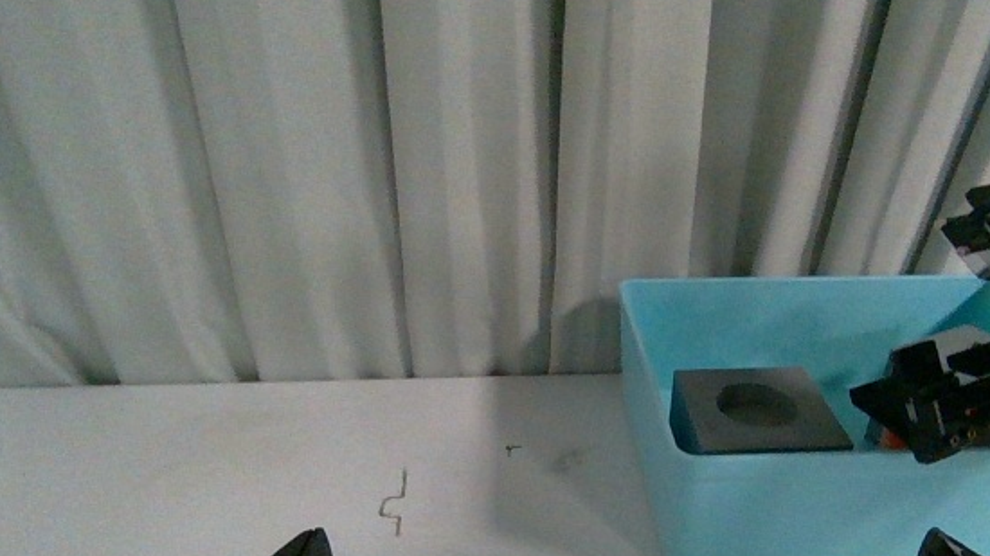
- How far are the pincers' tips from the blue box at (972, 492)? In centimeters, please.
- Approx. 36.9 centimetres.
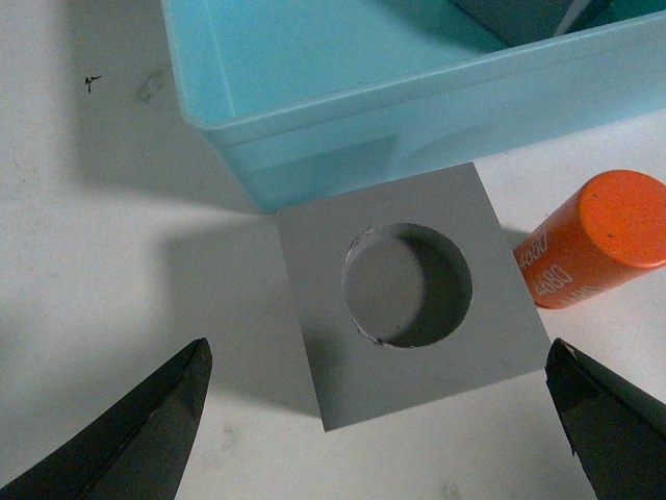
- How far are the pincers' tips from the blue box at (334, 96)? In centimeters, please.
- Approx. 10.4 centimetres.
